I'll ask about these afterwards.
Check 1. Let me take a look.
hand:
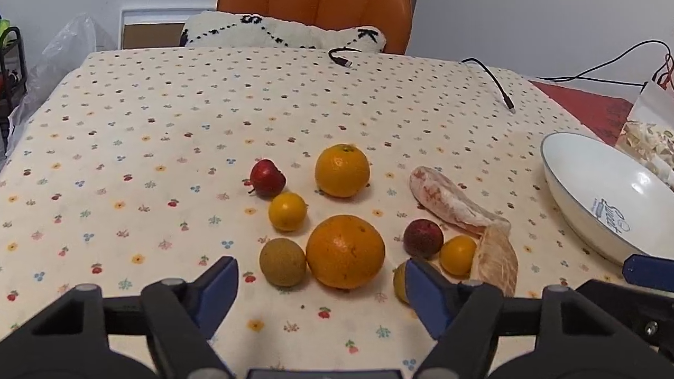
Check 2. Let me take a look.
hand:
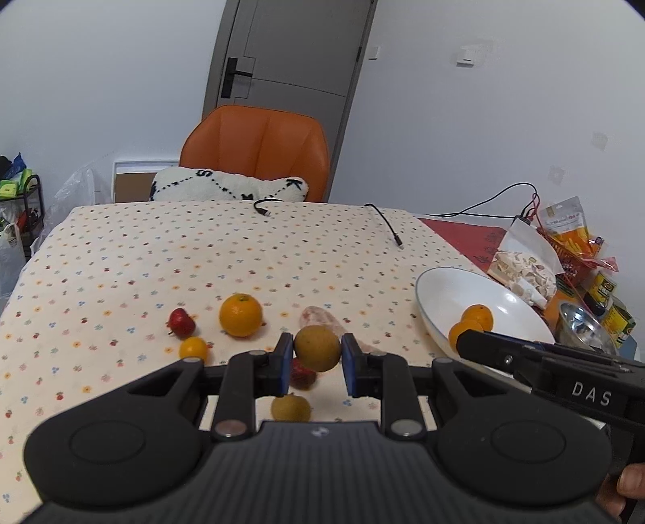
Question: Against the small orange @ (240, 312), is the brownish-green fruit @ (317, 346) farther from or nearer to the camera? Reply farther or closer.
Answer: closer

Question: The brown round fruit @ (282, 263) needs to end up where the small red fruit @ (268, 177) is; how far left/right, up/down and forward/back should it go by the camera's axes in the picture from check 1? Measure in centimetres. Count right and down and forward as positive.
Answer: -1.6, -4.4, 6.0

